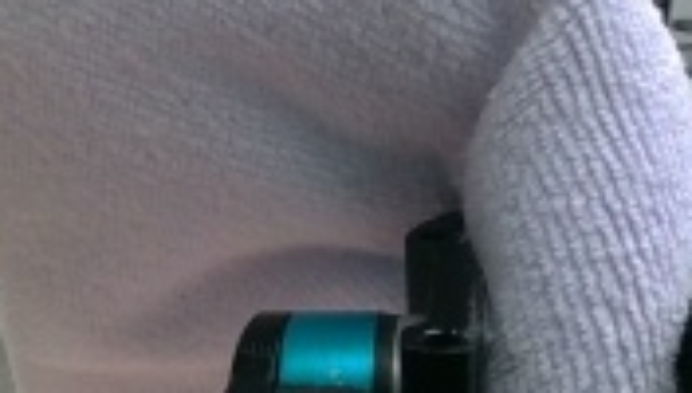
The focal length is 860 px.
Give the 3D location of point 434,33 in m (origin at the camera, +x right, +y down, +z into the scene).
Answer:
(0.009, -0.016, 0.084)

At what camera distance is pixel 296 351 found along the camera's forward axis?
8.5cm

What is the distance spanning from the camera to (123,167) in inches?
3.85

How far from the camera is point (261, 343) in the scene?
0.09m

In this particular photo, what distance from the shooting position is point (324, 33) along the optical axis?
0.293ft

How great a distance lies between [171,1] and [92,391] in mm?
48

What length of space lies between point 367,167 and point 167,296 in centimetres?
3.0

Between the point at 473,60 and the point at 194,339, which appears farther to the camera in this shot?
the point at 194,339

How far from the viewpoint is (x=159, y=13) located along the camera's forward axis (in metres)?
0.09

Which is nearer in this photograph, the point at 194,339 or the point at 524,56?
the point at 524,56

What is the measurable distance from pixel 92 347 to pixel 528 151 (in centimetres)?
6.0

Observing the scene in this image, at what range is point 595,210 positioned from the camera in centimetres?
7.9

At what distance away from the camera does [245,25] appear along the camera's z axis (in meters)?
0.09

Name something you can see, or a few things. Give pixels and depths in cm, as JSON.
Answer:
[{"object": "towel", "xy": [292, 167], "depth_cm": 9.5}]

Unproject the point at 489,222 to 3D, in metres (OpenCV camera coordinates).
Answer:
(0.014, 0.003, 0.084)

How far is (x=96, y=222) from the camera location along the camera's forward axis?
0.10 m

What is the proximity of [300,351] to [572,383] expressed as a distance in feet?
0.09
